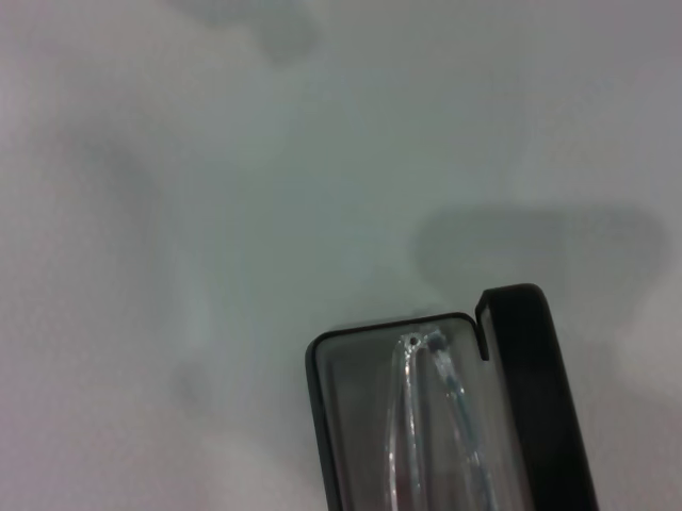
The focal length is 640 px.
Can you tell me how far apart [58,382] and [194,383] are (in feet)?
0.168

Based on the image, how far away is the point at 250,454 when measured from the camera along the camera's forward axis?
0.256m

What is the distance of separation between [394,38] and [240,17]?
0.073 meters

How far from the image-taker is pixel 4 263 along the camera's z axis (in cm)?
26.0

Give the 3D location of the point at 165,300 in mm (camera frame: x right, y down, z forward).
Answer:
(-75, 18, 266)

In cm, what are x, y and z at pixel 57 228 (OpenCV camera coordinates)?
(-11.9, -1.2, 26.6)

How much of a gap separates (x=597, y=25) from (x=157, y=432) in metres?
0.276

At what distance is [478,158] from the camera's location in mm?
298

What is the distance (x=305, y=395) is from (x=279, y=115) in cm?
12.5

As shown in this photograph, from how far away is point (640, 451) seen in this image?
0.893ft

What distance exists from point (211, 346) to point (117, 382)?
0.038m

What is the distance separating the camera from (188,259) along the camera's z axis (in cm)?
27.1

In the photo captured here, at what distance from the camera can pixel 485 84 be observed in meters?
0.307

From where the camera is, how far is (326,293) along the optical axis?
0.276 metres

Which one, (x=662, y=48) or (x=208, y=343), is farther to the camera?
(x=662, y=48)

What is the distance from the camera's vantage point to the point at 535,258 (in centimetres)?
29.0

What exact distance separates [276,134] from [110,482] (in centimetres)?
15.8

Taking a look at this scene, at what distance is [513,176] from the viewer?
298 millimetres

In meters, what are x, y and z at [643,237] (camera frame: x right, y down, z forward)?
(0.134, -0.009, 0.296)
